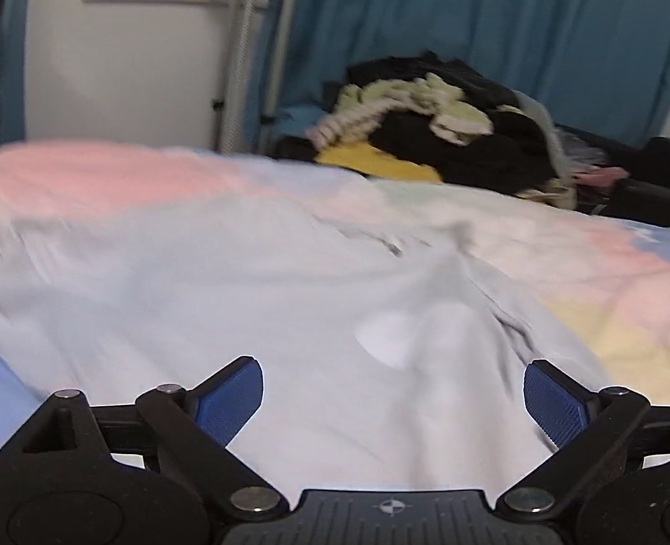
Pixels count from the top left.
Q1. Which would the camera see as farther away: point (542, 170) or point (286, 224)? Reply in plain English.
A1. Point (542, 170), by depth.

Q2. Figure out whether point (105, 265) or point (375, 25) is nearer the camera. Reply in plain English.
A2. Pretty sure it's point (105, 265).

Q3. between point (605, 125) and point (605, 35) which is further from camera
Reply in plain English.
A3. Point (605, 125) is more distant.

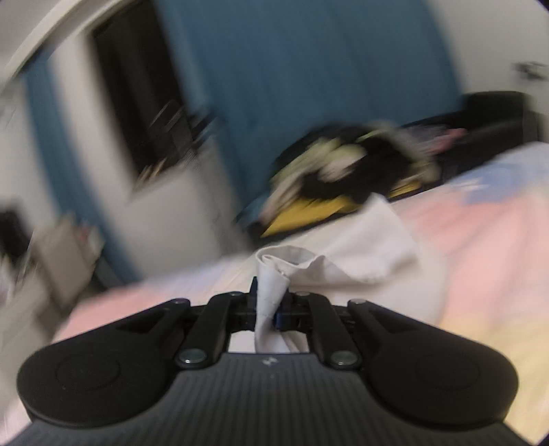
Q4. Which would the camera see as farther away: point (427, 316) or point (367, 116)? Reply in plain English.
A4. Point (367, 116), by depth.

Q5. Figure out whether point (128, 171) or point (212, 179) is nearer the camera. Reply in plain English.
A5. Pretty sure it's point (212, 179).

Q6. between point (189, 187) and point (256, 87) which is further from camera
Reply in plain English.
A6. Point (189, 187) is more distant.

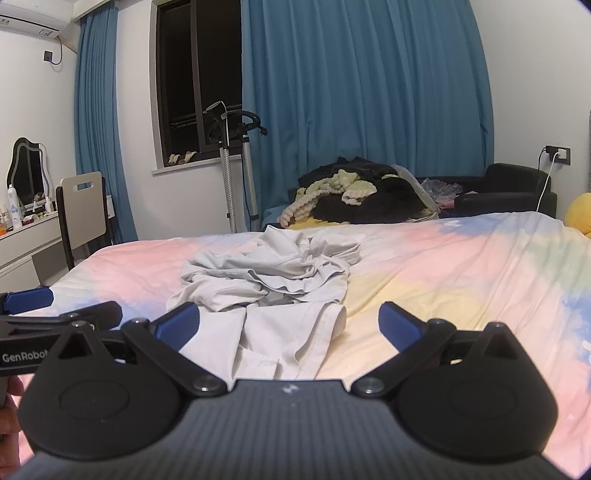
Q7. Which would the camera see as farther away: point (167, 45) or point (393, 293)? Reply in plain English.
A7. Point (167, 45), by depth.

Q8. Figure out whether point (145, 250) or point (476, 185) is nearer the camera. Reply in plain English.
A8. Pretty sure it's point (145, 250).

